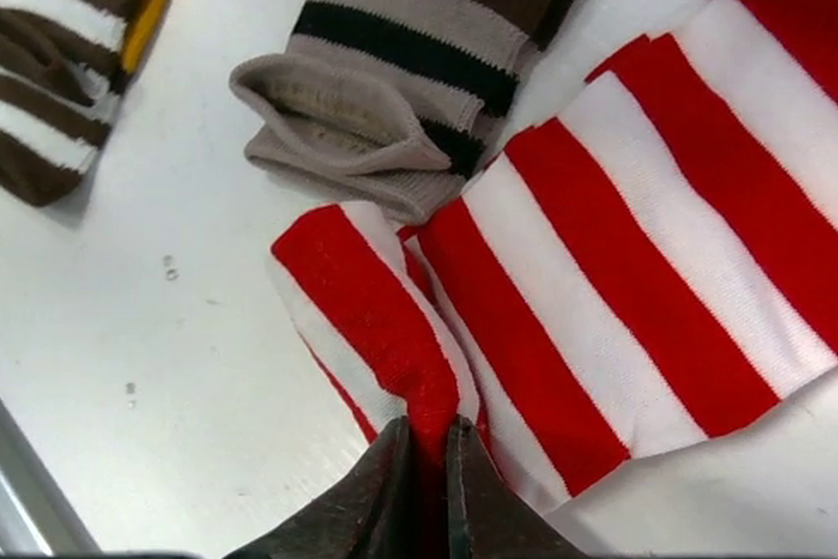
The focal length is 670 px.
Carrying the fabric at x=67, y=29 to the sock at x=758, y=188 means a horizontal move to the right in the frame.
Compared with the fabric at x=67, y=29, the sock at x=758, y=188 is, in distance from the camera, closer.
The fabric at x=67, y=29 is the target; the vertical direction the sock at x=758, y=188 needs to travel in the image is up.
